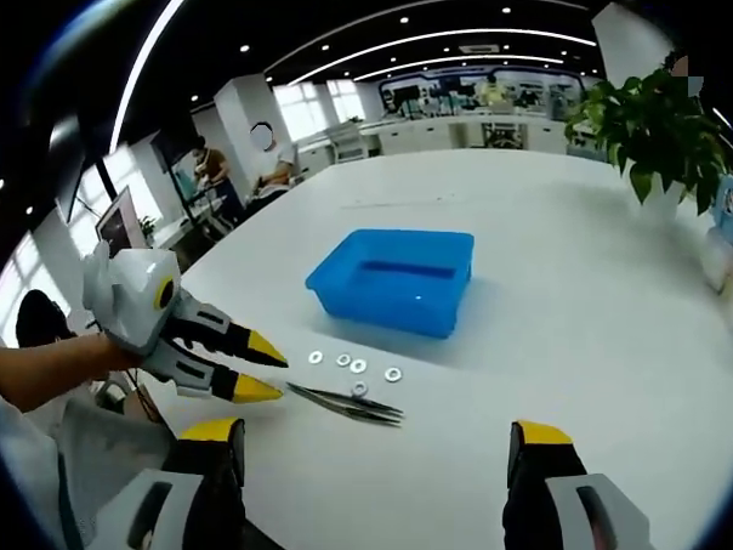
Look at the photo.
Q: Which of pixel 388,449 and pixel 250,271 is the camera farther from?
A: pixel 250,271
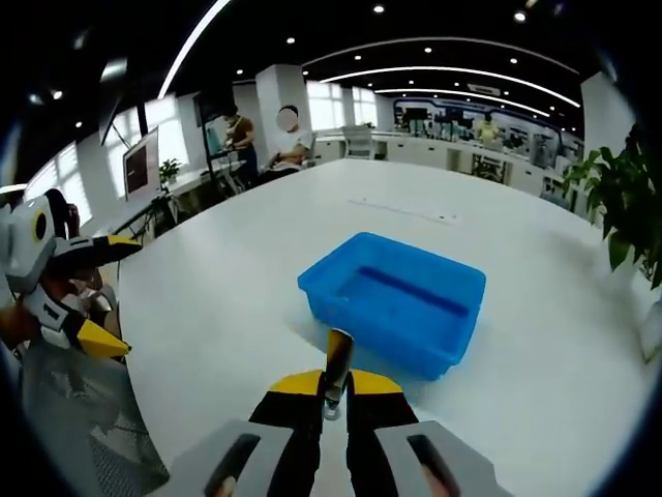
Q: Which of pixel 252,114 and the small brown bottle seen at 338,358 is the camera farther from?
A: pixel 252,114
